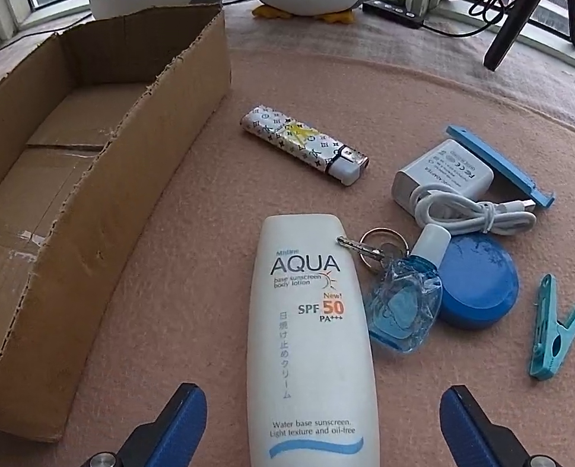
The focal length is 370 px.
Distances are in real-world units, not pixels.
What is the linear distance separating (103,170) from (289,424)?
119mm

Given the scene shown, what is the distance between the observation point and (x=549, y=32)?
0.332 m

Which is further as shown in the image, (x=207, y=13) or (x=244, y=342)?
(x=207, y=13)

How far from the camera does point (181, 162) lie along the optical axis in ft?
0.705

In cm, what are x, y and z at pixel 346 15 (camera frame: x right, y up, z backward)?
(5.4, 23.0, -32.9)

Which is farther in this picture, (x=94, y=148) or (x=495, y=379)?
(x=94, y=148)

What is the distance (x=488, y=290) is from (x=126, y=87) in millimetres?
292

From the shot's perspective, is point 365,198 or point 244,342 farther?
point 365,198

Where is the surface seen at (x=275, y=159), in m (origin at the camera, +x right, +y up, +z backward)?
(-0.007, 0.044, -0.212)

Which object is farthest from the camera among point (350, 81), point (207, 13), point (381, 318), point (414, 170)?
point (350, 81)

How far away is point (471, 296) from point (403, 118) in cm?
13.9

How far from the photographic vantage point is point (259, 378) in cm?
12.2

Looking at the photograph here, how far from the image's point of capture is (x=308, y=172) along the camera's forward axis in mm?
205

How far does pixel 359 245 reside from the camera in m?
0.161

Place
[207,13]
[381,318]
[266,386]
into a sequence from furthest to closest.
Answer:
[207,13] → [381,318] → [266,386]

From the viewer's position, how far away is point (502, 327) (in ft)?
0.489

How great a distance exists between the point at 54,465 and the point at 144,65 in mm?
273

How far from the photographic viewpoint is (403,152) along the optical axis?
21.4 centimetres

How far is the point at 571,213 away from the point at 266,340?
210 mm

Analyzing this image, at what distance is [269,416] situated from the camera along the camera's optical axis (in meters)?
0.111

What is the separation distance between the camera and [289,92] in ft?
0.827

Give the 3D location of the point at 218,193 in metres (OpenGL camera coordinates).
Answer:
(-0.038, 0.022, -0.199)

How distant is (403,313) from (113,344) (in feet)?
0.431
